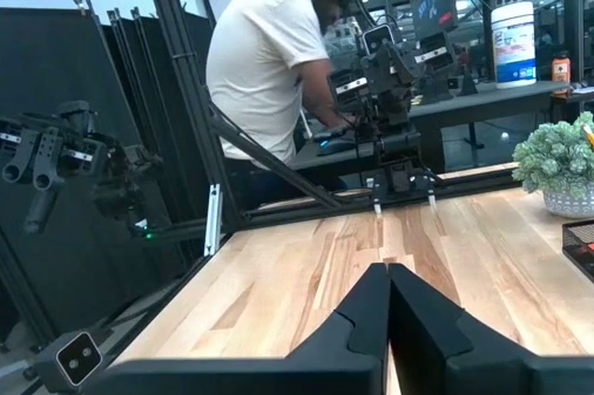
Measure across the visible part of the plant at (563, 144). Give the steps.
Actual span: about 9.9 cm
Edges: (548, 124), (590, 182)
Span in pixels = sqrt((590 - 548)^2 + (182 - 124)^2) = 72 px
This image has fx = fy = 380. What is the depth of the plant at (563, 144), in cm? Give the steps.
Distance from the camera = focal length * actual span / span in pixels = 380 * 9.9 / 72 = 52.2 cm
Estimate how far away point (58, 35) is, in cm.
200.9
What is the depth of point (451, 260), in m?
0.504
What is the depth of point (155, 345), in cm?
44.8
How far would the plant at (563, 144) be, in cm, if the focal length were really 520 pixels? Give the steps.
Distance from the camera = focal length * actual span / span in pixels = 520 * 9.9 / 72 = 71.5 cm
